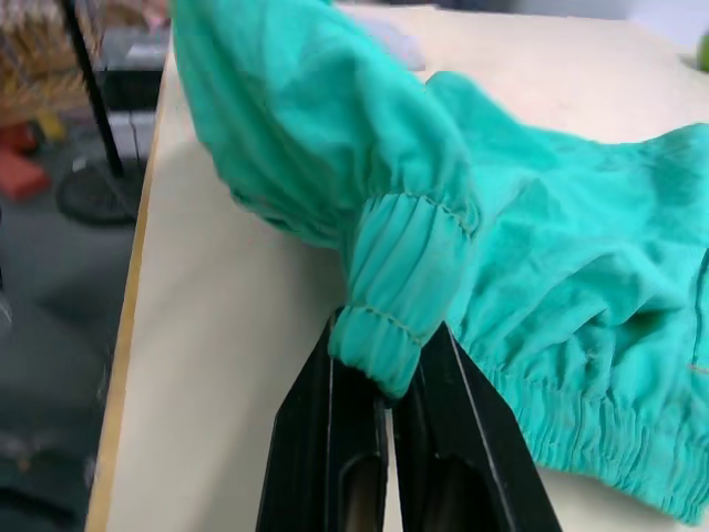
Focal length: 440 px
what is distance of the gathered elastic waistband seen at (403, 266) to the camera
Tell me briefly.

Around 6.6 centimetres.

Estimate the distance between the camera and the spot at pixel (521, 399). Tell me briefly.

It's about 11.9 centimetres away.

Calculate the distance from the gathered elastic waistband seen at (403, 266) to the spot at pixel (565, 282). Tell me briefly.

Estimated: 9.3 centimetres.

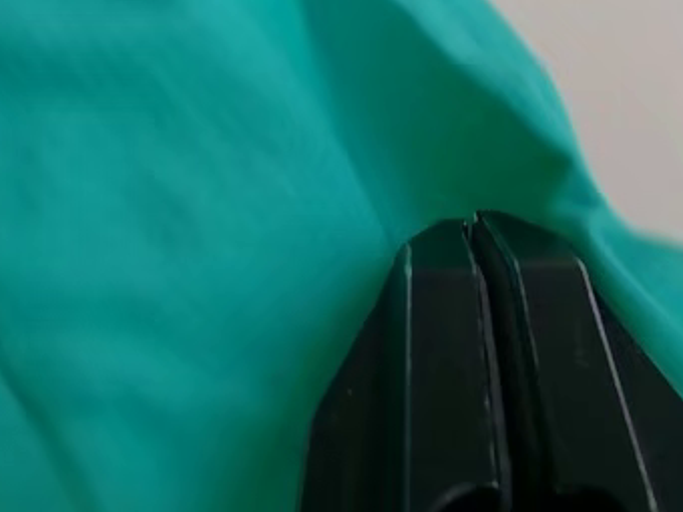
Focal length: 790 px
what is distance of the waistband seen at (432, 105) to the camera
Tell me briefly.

Around 10.2 centimetres.

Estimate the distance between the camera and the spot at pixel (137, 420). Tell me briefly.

It's about 8.1 centimetres away.

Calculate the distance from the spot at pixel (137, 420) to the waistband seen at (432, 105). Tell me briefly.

Estimated: 5.3 centimetres.

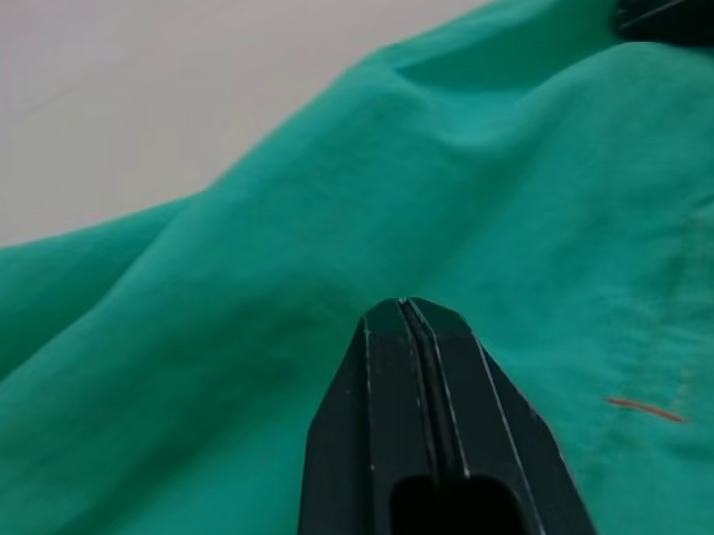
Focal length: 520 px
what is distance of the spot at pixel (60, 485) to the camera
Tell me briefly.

Around 7.6 centimetres.

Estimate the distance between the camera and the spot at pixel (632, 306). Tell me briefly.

It's about 10.3 centimetres away.

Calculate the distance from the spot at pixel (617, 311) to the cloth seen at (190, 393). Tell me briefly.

Estimated: 8.3 centimetres.

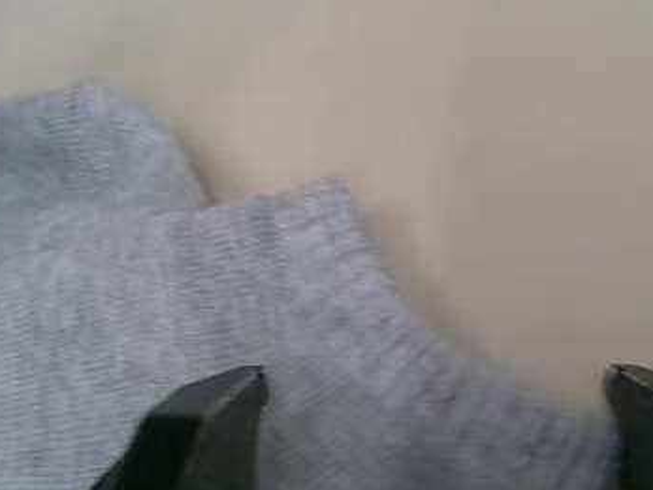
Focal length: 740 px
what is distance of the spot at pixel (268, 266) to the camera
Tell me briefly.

Around 11.2 centimetres.

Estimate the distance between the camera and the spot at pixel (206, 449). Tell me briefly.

It's about 7.3 centimetres away.

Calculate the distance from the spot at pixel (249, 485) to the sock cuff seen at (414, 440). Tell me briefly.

Estimated: 2.2 centimetres.

